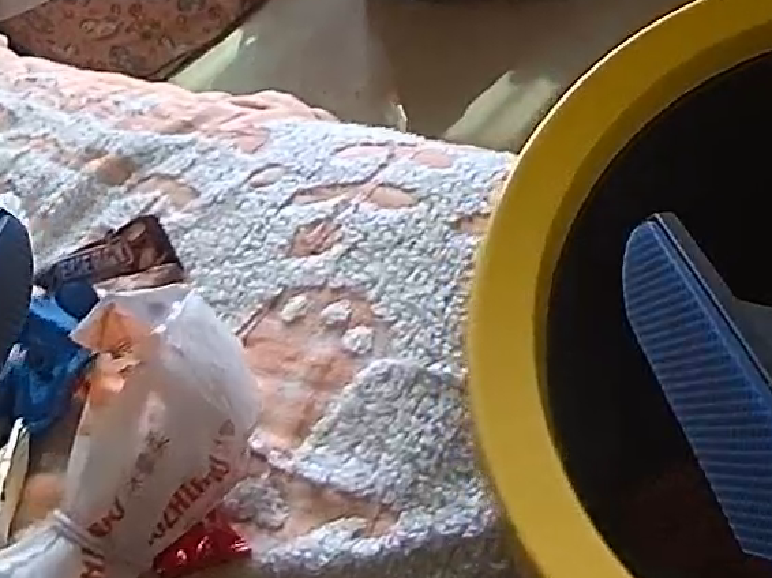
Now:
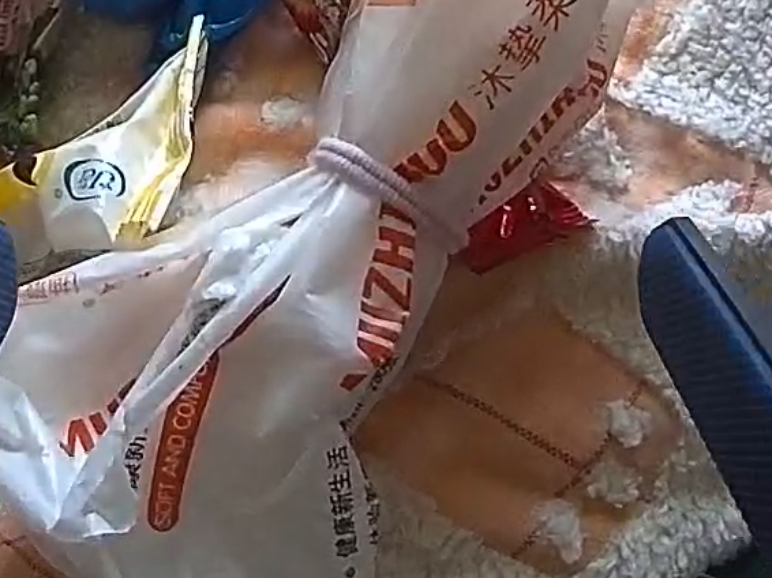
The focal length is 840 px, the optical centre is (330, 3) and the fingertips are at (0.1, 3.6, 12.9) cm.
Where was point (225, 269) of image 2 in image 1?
out of view
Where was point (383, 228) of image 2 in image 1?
[84, 560]
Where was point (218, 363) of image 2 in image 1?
out of view
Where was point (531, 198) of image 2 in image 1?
[198, 539]
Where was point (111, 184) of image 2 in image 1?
out of view
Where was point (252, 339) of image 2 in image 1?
out of view
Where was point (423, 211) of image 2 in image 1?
[107, 552]
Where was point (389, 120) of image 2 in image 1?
[81, 503]
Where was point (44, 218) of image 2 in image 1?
out of view
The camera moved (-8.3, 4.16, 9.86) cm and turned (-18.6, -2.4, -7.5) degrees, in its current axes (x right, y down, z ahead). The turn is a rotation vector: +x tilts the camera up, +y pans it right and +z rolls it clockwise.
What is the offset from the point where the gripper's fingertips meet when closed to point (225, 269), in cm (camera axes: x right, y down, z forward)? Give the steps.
Match in image 1: out of view, so can't triangulate
Depth ≈ 12.1 cm
Right of the camera ≈ -1.6 cm
Down from the camera ≈ 4.0 cm
From the fingertips = (right, down, depth) − fingertips = (-1.6, 4.0, 12.1) − (0.1, 3.6, 12.9) = (-1.7, 0.4, -0.8) cm
Between the fingers? yes
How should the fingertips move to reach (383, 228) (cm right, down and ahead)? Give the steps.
Match in image 1: (84, 560)
Lens distortion: too large to triangulate
Depth ≈ 13.0 cm
Right of the camera = (x − centre x) × depth ÷ focal length = (383 − 330) × 13.0 ÷ 840 = 0.8 cm
Down from the camera = (y − centre y) × depth ÷ focal length = (228 − 3) × 13.0 ÷ 840 = 3.5 cm
From the fingertips = (right, down, depth) − fingertips = (0.8, 3.5, 13.0) − (0.1, 3.6, 12.9) = (0.7, -0.1, 0.1) cm
Between the fingers? yes
